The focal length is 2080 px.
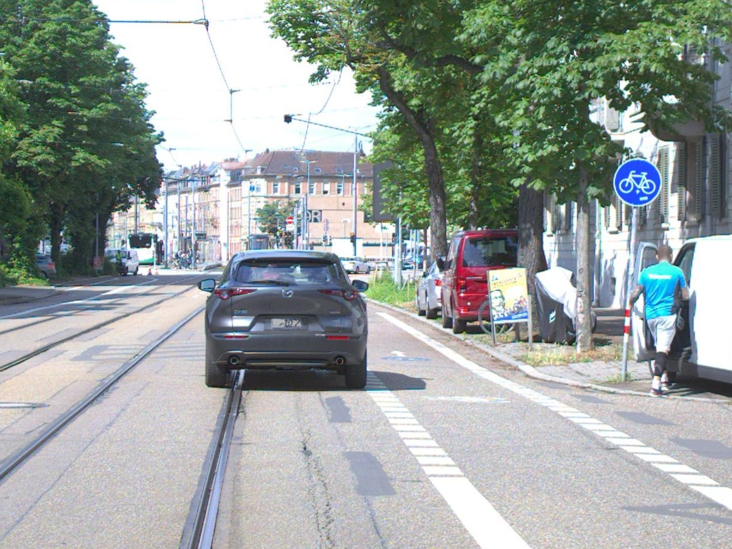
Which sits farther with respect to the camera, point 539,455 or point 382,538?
point 539,455

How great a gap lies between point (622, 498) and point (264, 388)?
9.98 meters

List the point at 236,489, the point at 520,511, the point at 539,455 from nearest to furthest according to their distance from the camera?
the point at 520,511, the point at 236,489, the point at 539,455

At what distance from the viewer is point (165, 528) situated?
1130 centimetres

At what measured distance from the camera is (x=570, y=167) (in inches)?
1196

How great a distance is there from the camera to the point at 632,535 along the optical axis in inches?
443

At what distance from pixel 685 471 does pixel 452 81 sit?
31380 mm

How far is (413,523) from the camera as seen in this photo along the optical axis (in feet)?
38.3

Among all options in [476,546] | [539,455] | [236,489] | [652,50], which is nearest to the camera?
[476,546]

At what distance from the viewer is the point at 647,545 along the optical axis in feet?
35.8

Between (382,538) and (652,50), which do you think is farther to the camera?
(652,50)

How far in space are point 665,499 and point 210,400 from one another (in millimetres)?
8128

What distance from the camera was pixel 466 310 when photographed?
4186 cm

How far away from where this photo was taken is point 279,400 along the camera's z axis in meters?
20.8

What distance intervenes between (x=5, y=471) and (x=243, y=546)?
12.6ft

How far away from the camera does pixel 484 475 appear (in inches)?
558

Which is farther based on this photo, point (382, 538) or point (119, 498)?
point (119, 498)

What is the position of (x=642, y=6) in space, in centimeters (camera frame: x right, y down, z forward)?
(451, -433, 3407)

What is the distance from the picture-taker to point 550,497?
13.0 metres

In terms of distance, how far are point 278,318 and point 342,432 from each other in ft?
14.2

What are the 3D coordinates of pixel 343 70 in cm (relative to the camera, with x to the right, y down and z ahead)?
(-59, -536, 5500)

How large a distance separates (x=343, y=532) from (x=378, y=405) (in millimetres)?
9089

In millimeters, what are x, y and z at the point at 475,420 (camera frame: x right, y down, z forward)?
(985, 1304, 18678)
